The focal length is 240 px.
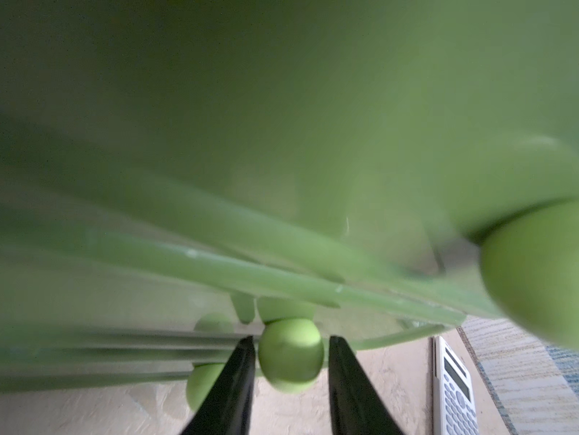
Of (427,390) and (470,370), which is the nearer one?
(427,390)

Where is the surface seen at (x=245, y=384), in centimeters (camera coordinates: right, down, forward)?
(-1.3, 4.7, 7.4)

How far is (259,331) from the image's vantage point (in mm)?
102

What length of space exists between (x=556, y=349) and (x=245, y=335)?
0.601 m

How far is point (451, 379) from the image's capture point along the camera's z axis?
0.337 metres

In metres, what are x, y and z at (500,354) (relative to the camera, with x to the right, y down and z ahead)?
(0.415, 0.251, 0.472)

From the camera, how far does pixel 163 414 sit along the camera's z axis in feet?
0.479

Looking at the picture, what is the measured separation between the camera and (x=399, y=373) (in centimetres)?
29.3

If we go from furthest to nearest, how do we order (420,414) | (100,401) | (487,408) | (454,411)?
(487,408), (454,411), (420,414), (100,401)

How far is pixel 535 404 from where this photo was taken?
0.431 meters

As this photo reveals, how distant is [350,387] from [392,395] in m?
0.255

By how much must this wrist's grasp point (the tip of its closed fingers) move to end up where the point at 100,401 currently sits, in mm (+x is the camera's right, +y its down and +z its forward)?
(-102, 43, 37)

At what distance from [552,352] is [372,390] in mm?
588

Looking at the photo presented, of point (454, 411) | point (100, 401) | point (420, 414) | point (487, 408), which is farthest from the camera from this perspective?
point (487, 408)

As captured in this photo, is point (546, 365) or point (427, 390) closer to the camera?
point (427, 390)

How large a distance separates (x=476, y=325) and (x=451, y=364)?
0.698 feet

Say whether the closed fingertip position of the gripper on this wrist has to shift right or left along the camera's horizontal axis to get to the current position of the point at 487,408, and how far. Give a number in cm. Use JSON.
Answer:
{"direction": "right", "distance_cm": 32.3}

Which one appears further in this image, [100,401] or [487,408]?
[487,408]

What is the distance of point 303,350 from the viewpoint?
86 millimetres

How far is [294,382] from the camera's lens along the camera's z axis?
0.085 m

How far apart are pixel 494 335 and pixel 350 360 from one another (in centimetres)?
58.9

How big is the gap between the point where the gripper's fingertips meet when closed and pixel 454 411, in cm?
34.2

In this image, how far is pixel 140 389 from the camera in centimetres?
14.5

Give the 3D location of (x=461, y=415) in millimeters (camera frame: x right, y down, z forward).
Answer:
(221, 236, 310)

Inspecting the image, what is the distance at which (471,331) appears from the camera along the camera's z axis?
513 millimetres
